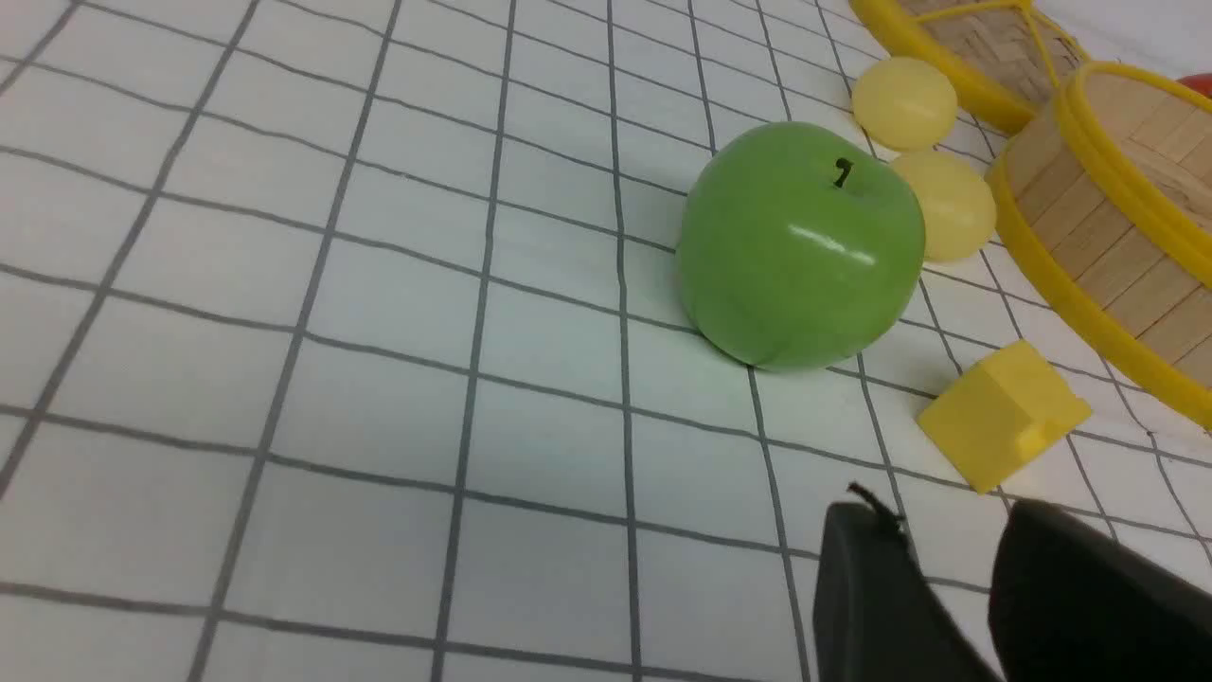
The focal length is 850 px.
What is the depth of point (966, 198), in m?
0.370
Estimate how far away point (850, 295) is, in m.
0.260
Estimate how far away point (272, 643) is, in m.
0.184
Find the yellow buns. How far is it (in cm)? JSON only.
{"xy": [904, 101], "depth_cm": 42.7}
